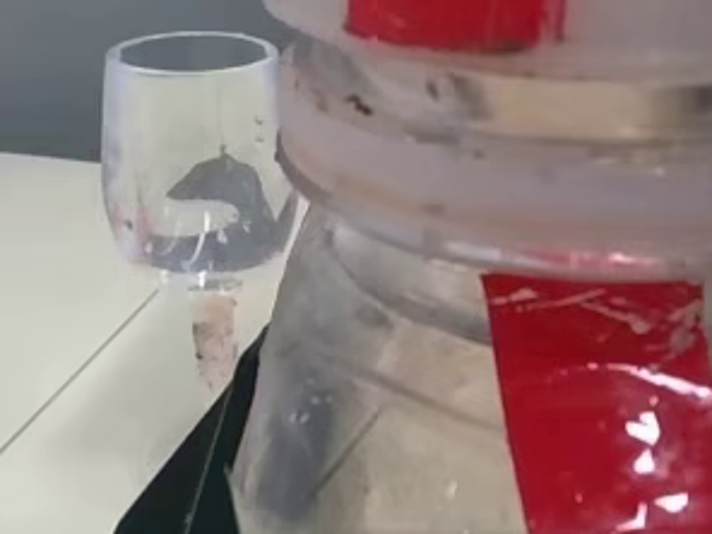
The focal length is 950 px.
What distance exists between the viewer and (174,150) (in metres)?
0.318

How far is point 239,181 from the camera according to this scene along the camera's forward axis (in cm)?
33.0

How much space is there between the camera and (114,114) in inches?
12.60

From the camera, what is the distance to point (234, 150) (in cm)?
32.4

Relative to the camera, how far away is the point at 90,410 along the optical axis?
0.453m

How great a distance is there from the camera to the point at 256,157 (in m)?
0.329

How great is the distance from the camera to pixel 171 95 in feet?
1.010

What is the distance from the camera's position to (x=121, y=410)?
0.452 meters
